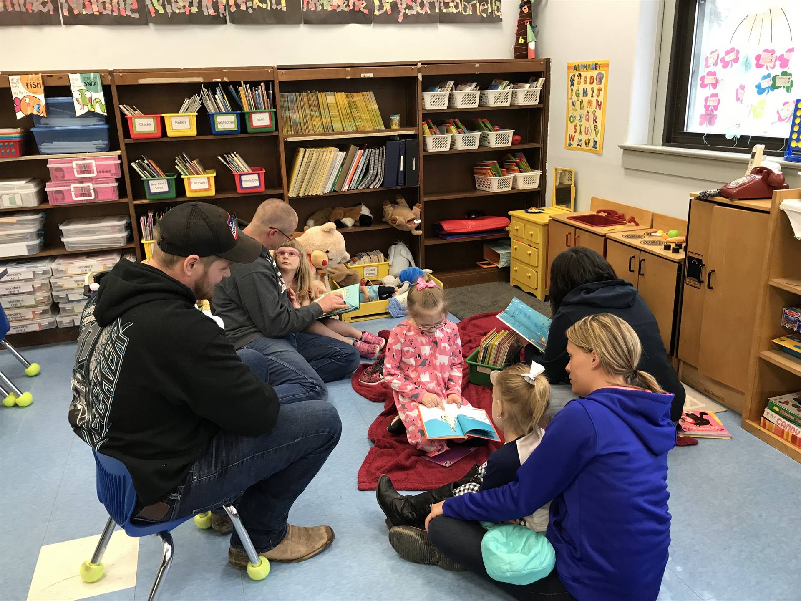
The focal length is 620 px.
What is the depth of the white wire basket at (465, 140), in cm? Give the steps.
Edge pixels: (451, 141), (479, 139)
True size ≈ 22.0 cm
Size in pixels = sqrt((479 - 451)^2 + (141 - 139)^2) = 28 px
Distance from the camera = focal length * true size / size in pixels = 620 * 22.0 / 28 = 487.1 cm
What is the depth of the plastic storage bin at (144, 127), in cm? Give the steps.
Edge pixels: (128, 127), (161, 127)
True size ≈ 21.4 cm
Size in pixels = 161 - 128 = 33 px
Distance from the camera = focal length * true size / size in pixels = 620 * 21.4 / 33 = 402.1 cm
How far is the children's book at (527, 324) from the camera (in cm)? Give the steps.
Edge pixels: (497, 314), (544, 350)
True size ≈ 29.3 cm
Size in pixels = sqrt((544 - 497)^2 + (350 - 314)^2) = 59 px
Distance from the camera = focal length * true size / size in pixels = 620 * 29.3 / 59 = 307.9 cm
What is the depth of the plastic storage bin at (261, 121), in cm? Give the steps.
Edge pixels: (244, 121), (275, 121)
True size ≈ 20.6 cm
Size in pixels = 275 - 244 = 31 px
Distance from the camera = focal length * true size / size in pixels = 620 * 20.6 / 31 = 412.0 cm
